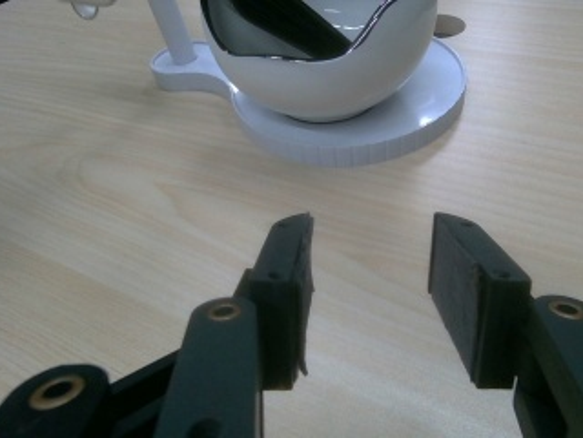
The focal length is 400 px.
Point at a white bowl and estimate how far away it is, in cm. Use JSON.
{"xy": [317, 88], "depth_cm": 20.5}
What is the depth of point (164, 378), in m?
0.066
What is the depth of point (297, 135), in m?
0.246
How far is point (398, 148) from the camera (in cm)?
24.0
